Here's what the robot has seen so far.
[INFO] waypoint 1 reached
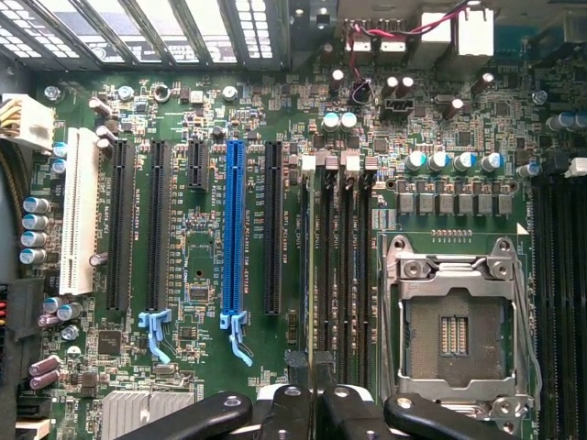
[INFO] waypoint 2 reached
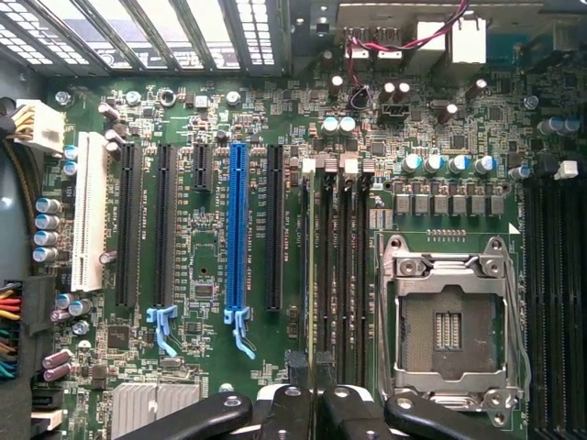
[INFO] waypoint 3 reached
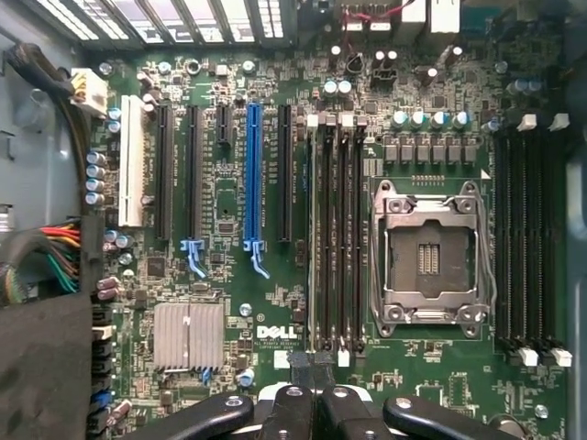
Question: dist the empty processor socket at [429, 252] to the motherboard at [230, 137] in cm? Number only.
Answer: 15.2

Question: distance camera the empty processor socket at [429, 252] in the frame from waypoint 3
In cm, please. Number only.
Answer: 23.8

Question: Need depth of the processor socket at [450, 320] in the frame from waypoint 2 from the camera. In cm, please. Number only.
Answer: 19.7

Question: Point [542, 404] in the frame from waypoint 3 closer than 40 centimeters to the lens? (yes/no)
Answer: yes

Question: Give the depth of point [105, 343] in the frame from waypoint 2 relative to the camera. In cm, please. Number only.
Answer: 20.1

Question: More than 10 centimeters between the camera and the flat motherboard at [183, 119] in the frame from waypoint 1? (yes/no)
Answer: yes

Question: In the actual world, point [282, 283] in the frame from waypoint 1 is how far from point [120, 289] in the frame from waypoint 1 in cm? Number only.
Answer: 8.4

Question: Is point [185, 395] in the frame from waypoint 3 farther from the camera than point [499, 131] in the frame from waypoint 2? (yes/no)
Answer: yes

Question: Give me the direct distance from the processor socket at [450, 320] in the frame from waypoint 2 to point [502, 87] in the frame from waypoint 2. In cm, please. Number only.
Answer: 13.7

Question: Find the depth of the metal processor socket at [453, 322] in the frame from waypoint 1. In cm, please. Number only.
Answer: 18.8

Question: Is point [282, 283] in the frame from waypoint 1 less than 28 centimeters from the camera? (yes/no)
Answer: yes

